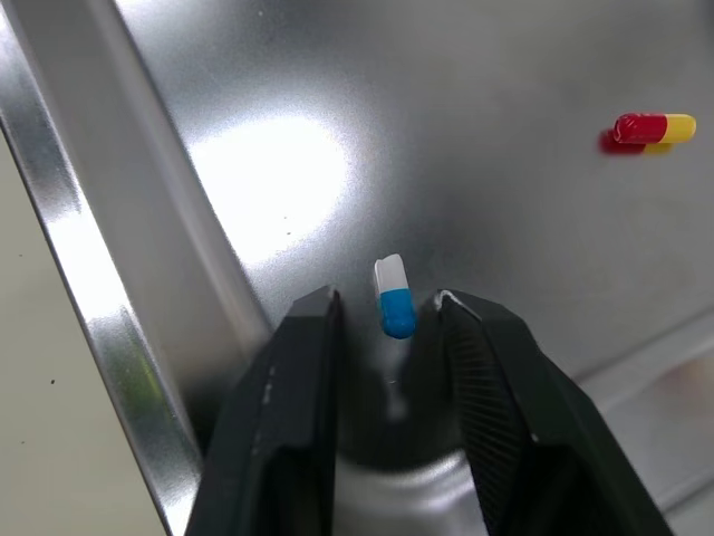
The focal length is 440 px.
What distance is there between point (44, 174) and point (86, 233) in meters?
0.015

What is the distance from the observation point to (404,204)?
11.2 centimetres

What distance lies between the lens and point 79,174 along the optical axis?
94 millimetres

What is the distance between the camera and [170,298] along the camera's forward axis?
0.301 ft

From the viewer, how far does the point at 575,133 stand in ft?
0.387

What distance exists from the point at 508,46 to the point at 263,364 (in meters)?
0.111

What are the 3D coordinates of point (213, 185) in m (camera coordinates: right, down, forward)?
(-0.037, -0.021, 0.110)

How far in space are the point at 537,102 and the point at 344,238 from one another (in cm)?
6.6

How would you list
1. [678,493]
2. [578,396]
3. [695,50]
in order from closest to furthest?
[578,396] < [678,493] < [695,50]

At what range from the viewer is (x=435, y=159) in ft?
0.377

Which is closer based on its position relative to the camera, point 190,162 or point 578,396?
point 578,396

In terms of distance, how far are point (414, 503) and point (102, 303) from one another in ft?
0.253

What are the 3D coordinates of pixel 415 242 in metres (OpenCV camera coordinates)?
(0.014, -0.007, 0.110)

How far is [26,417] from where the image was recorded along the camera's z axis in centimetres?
10.0

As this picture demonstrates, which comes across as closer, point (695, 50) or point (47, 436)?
point (47, 436)

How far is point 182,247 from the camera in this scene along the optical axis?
0.318 ft

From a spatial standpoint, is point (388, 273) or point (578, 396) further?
point (388, 273)

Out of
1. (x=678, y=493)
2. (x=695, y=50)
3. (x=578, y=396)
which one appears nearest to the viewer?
(x=578, y=396)

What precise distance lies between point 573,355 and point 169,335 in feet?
0.307

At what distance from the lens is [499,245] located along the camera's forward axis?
0.363 ft

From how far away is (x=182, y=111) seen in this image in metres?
0.114

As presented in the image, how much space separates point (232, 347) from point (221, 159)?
49mm

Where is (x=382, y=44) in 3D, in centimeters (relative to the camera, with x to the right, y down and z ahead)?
(0.6, -6.3, 12.1)
